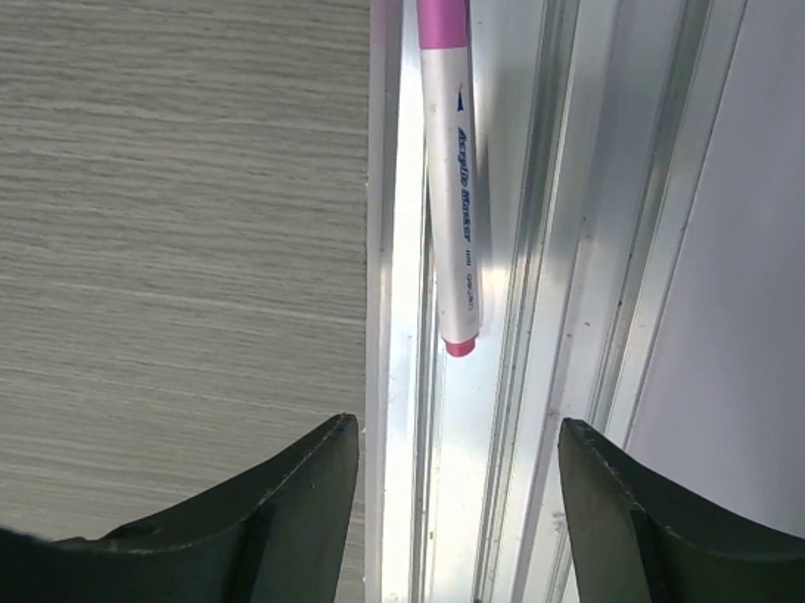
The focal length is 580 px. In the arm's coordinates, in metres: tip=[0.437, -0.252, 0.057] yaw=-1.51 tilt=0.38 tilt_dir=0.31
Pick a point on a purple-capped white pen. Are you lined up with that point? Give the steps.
Purple-capped white pen: pixel (443, 22)
Going straight down, the gripper lands at: (473, 336)
Offset right in the image ≈ -0.009 m
Offset up in the image ≈ 0.091 m
Image right, in the arm's axes = (cos(yaw), sin(yaw)) = (cos(-1.51), sin(-1.51)) = (0.061, -0.998)
Image up, in the arm's axes = (-sin(yaw), cos(yaw)) = (0.998, 0.061)
Move = offset right × image right + offset up × image up = -0.009 × (0.061, -0.998) + 0.091 × (0.998, 0.061) = (0.090, 0.015) m
Target = tip + move = (0.437, -0.252) + (0.090, 0.015) = (0.527, -0.237) m
Distance to move = √(0.090² + 0.015²) = 0.091 m
Lined up (within 0.02 m)? 0.091 ≥ 0.02, so no
